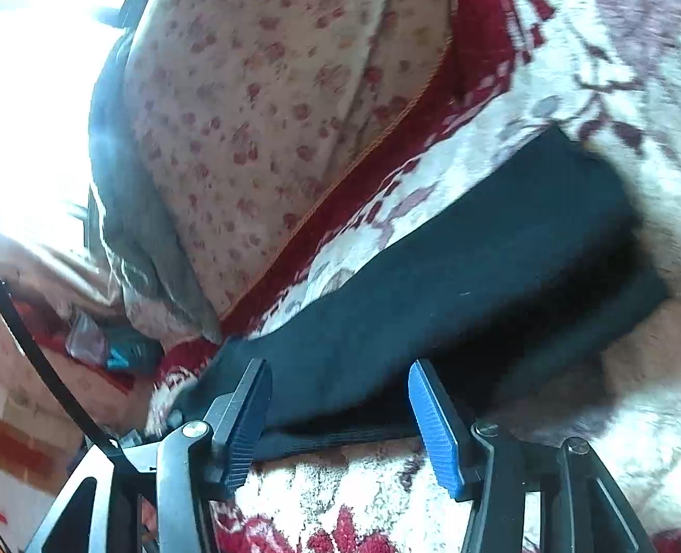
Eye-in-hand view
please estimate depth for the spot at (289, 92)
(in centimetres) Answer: approximately 40.6 cm
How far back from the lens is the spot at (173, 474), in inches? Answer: approximately 2.2 in
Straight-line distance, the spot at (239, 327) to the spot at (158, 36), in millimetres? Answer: approximately 628 mm
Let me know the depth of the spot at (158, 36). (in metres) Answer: approximately 0.388 m
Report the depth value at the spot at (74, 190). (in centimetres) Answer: approximately 112.6 cm
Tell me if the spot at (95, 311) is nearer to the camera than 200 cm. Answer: yes
